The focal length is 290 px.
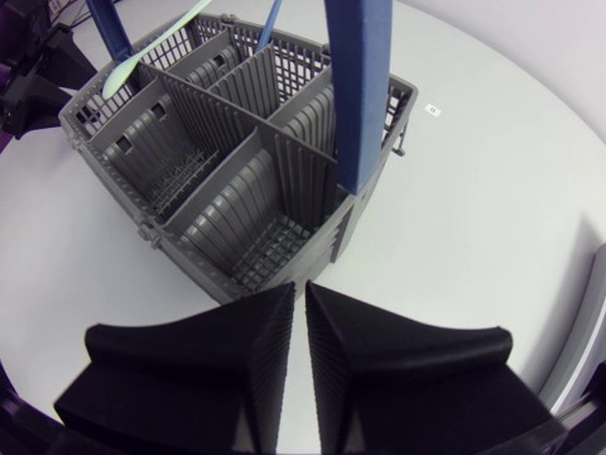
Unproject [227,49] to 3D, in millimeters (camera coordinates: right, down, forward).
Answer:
(-67, -157, 214)

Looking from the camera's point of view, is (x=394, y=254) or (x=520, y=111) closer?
(x=394, y=254)

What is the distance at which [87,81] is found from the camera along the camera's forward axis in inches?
7.34

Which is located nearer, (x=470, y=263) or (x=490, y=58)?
(x=470, y=263)

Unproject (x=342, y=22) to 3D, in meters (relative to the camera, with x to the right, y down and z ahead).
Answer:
(0.012, -0.062, 0.070)

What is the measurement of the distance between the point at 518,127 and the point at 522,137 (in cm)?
1.7

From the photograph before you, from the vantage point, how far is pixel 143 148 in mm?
202

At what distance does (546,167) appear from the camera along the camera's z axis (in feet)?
0.845

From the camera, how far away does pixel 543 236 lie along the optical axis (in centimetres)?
22.6

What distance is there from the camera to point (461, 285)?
0.215 meters

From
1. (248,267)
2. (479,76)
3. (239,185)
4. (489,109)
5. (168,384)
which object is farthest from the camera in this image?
(479,76)

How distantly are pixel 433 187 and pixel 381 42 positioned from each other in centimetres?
20.0

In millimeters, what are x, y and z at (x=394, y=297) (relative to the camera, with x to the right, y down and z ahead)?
(72, 56, 215)

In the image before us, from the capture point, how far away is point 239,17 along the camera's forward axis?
385 mm

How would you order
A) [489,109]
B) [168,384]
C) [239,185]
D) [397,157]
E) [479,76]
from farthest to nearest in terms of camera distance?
[479,76] > [489,109] > [397,157] > [239,185] > [168,384]

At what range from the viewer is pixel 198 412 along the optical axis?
3.6 cm

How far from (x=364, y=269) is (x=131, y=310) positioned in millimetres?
203

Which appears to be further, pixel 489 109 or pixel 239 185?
pixel 489 109

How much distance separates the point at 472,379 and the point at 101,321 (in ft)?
0.925

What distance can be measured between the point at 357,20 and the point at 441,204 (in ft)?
0.699

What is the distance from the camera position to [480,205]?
242 mm

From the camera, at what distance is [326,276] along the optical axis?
223mm
